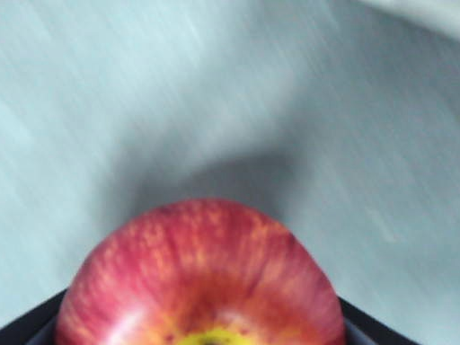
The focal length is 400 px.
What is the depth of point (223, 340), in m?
0.09
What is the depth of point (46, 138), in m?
0.14
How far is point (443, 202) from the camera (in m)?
0.14
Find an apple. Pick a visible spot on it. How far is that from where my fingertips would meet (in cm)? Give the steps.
Where the fingertips would meet: pixel (199, 292), depth: about 13.4 cm
Apple: pixel (201, 300), depth: about 8.3 cm
Ahead = object depth - fingertip depth = 8.3 - 13.4 = -5.1 cm
Right of the fingertips: about 0.1 cm
Down from the fingertips: about -0.8 cm
Distance = sqrt(ahead^2 + right^2 + down^2) = sqrt((-5.1)^2 + 0.1^2 + (-0.8)^2) = 5.2 cm
